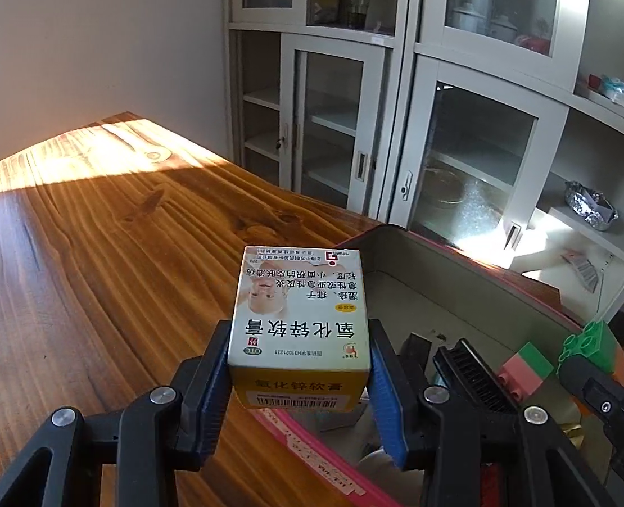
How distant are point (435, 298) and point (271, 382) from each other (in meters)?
0.23

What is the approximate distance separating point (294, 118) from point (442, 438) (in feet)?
4.28

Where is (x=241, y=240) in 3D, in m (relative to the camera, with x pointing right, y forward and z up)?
(-0.070, 0.341, 0.013)

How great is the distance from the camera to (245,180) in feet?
1.43

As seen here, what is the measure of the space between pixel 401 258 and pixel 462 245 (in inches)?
32.75

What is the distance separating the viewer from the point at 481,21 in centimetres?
65.5

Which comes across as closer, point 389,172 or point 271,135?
point 389,172

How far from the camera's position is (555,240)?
1.06m

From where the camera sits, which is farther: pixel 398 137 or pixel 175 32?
pixel 175 32

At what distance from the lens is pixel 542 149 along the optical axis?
0.69 m

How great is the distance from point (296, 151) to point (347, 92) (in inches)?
13.74

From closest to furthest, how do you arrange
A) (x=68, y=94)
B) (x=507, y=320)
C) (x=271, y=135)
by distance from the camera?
1. (x=507, y=320)
2. (x=68, y=94)
3. (x=271, y=135)

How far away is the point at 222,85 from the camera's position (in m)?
1.36

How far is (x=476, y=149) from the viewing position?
87.7cm

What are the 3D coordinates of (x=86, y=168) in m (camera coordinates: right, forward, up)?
(-0.356, 0.452, 0.132)

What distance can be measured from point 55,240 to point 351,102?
0.99m

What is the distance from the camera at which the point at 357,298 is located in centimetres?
11.2

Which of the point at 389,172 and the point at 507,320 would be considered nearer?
the point at 507,320

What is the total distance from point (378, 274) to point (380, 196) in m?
0.85

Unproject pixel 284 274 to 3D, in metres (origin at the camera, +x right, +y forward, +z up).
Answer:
(-0.009, 0.117, -0.007)

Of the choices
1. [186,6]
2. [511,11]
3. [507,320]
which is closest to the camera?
[507,320]

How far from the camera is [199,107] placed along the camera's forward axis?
1346 millimetres

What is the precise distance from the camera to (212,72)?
4.245 ft
